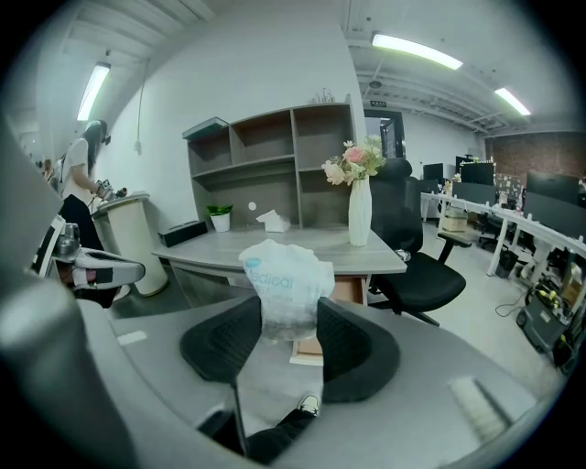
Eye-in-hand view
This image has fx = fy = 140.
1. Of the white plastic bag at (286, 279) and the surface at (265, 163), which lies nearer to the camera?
the white plastic bag at (286, 279)
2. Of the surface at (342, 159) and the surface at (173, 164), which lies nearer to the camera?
the surface at (342, 159)
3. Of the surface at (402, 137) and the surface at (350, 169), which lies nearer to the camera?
the surface at (350, 169)
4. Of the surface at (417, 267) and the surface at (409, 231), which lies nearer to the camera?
the surface at (417, 267)
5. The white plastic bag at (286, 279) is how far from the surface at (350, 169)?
35.5 centimeters
